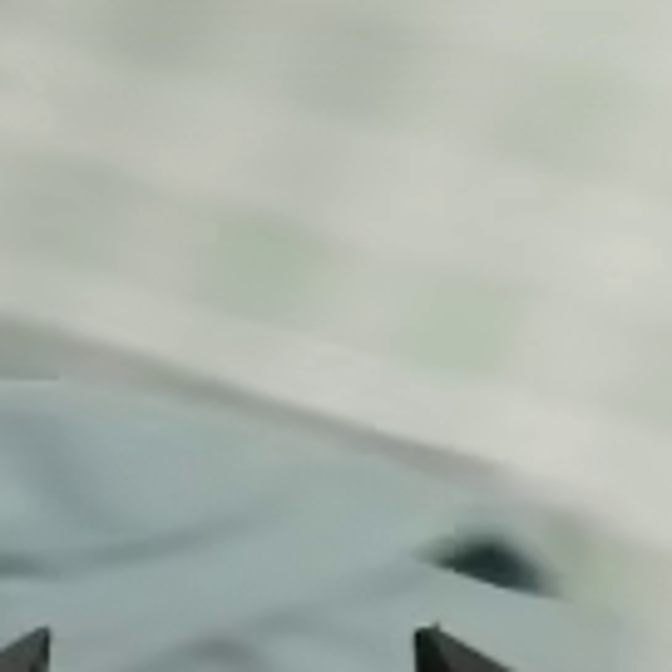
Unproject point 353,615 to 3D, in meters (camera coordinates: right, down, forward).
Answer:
(0.006, 0.096, 0.386)

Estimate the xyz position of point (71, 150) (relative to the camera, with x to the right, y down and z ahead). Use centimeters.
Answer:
(-9.7, -6.8, 41.8)

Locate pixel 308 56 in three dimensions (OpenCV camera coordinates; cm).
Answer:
(-1.0, -10.1, 42.2)

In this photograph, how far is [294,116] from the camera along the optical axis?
41.8cm

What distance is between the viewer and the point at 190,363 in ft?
1.318

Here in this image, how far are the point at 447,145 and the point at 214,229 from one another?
8.7 centimetres

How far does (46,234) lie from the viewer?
411 millimetres

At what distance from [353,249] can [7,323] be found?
128 millimetres

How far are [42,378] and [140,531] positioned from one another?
0.067 metres

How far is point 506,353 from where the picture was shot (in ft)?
1.321

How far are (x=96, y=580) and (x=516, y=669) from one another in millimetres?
147

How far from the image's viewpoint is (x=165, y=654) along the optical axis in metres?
0.382

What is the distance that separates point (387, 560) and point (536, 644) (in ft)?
0.187

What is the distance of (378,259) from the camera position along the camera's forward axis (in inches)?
16.07

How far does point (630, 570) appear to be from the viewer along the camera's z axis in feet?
1.283

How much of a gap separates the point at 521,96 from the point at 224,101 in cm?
10.5

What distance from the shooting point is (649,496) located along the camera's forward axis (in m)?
0.395

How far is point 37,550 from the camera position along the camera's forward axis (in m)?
0.387
